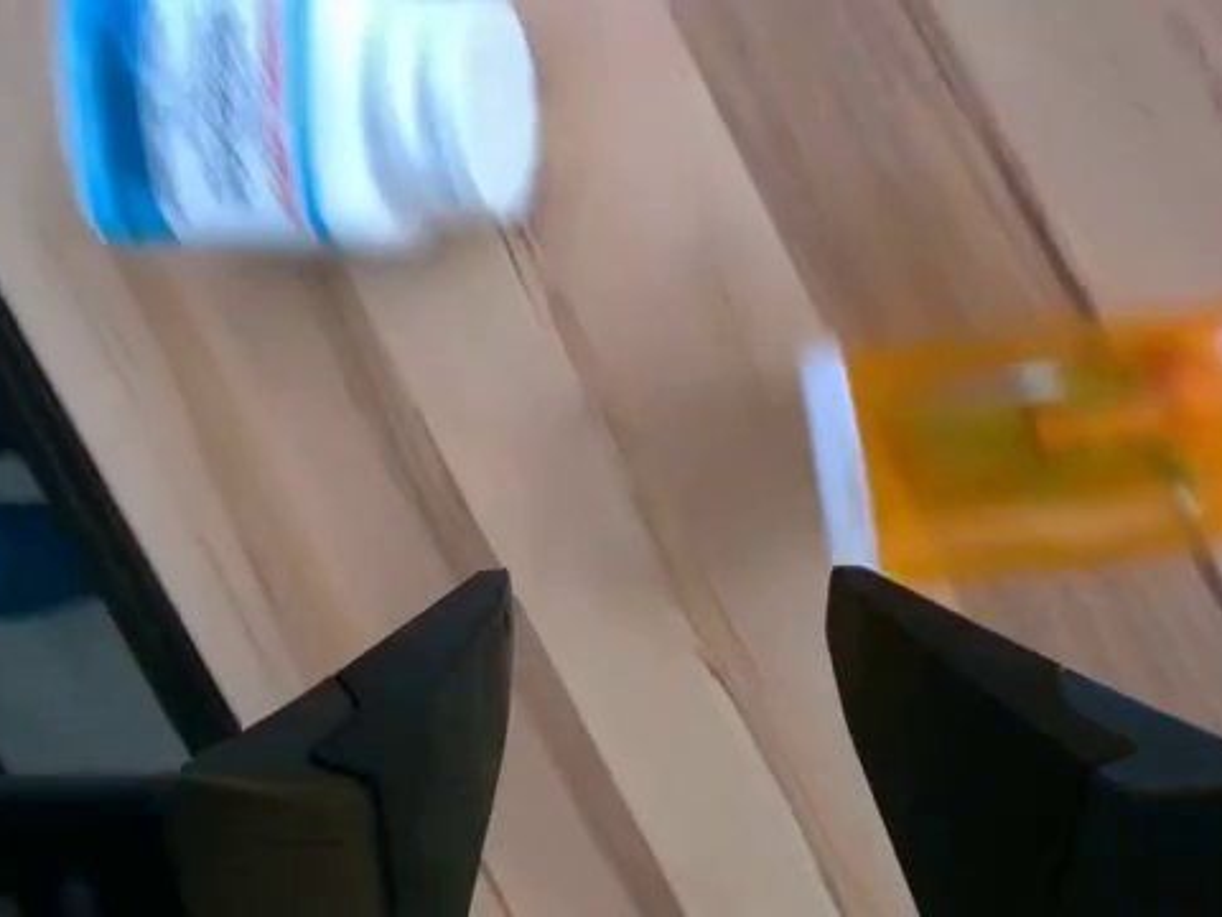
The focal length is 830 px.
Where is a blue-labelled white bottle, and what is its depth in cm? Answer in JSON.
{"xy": [286, 123], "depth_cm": 14.0}
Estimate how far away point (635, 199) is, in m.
0.165
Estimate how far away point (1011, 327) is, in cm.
15.2
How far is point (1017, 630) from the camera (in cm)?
16.4
